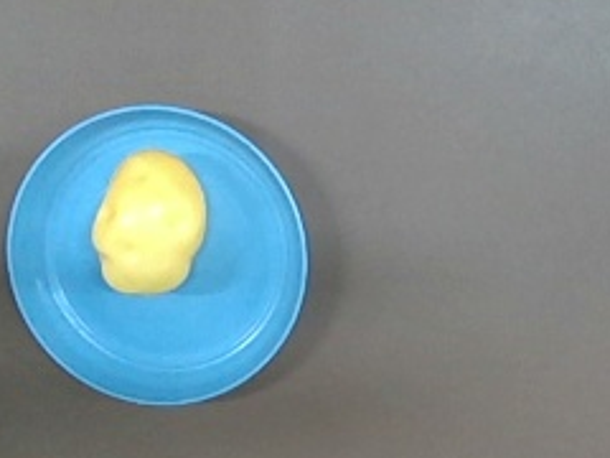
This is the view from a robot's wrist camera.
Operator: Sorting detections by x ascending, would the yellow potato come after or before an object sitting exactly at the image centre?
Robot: Before.
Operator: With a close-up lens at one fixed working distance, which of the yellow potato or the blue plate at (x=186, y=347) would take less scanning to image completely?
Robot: The yellow potato.
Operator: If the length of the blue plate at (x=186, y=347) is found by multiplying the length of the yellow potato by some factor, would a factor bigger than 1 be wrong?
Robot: No.
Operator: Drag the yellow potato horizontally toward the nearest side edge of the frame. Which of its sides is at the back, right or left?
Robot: Right.
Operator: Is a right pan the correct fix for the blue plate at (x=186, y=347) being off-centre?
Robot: No.
